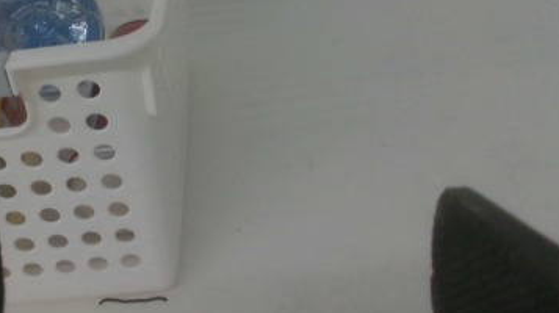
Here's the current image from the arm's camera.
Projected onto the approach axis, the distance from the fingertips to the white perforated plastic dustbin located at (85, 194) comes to 13.8 centimeters.
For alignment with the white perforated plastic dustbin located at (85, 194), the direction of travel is left.
